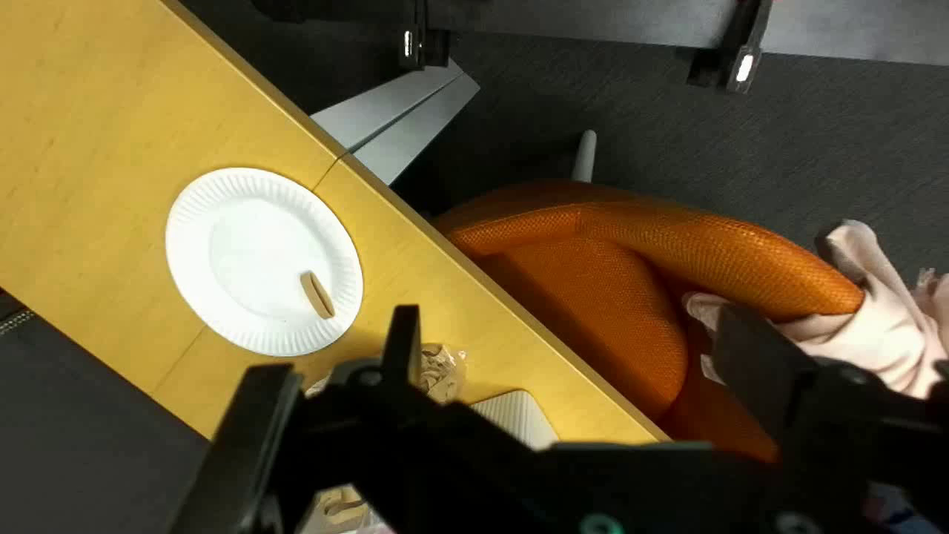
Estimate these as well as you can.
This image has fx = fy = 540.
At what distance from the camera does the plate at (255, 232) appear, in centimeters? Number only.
58.7
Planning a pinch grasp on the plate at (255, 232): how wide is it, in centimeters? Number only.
22.5
